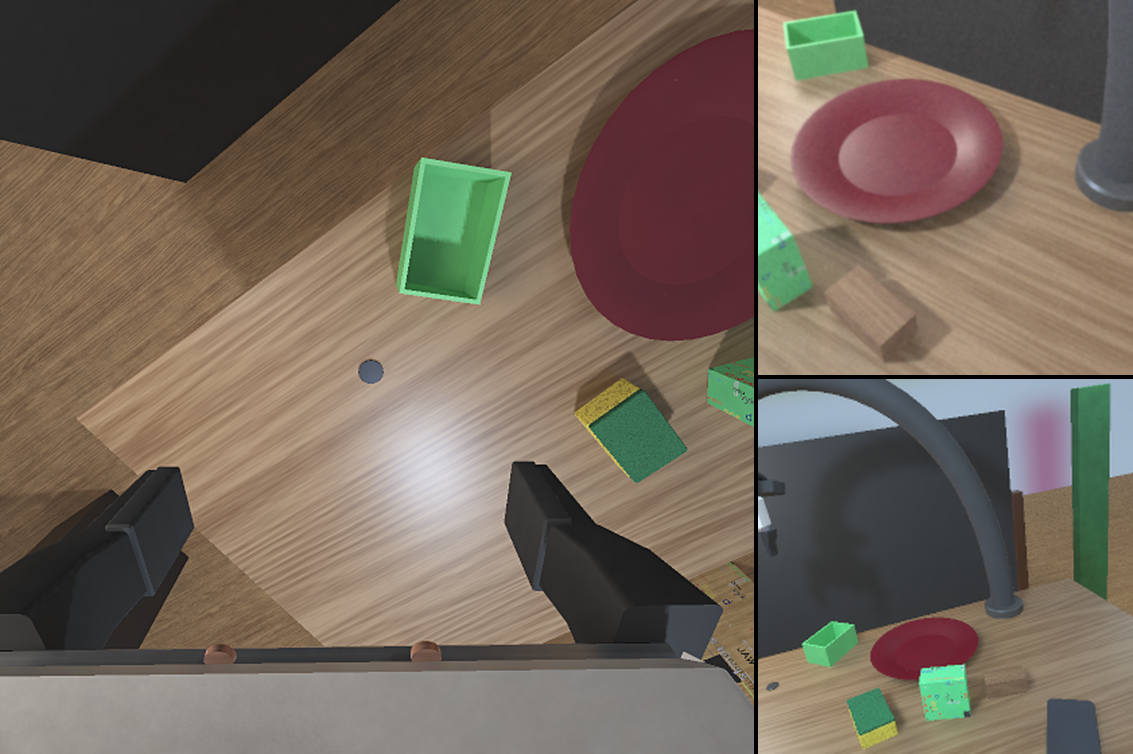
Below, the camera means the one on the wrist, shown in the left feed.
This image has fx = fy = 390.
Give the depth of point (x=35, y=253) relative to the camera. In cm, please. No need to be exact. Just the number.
111
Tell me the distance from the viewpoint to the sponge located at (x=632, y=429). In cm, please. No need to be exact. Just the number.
36
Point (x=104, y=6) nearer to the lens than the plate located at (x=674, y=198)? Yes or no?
No
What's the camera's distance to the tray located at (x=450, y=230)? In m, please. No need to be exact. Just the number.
0.32
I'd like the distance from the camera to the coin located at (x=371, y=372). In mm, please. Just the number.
368
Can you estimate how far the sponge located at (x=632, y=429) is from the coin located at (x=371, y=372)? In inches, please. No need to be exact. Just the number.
10
